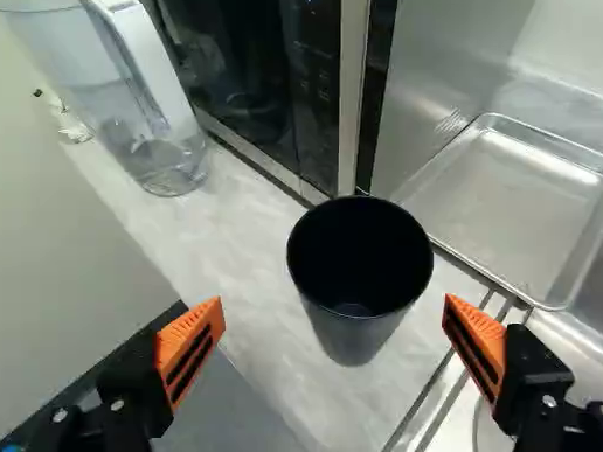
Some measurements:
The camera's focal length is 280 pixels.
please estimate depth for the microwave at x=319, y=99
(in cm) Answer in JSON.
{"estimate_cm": 24.7}
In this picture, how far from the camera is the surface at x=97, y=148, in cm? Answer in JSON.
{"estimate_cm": 54.2}
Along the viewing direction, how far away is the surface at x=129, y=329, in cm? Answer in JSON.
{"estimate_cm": 115.1}
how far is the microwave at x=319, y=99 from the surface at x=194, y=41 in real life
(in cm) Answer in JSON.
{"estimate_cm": 21.3}
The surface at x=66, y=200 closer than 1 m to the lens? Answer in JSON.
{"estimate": true}
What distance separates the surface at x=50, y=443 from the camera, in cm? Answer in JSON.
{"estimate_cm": 9.6}
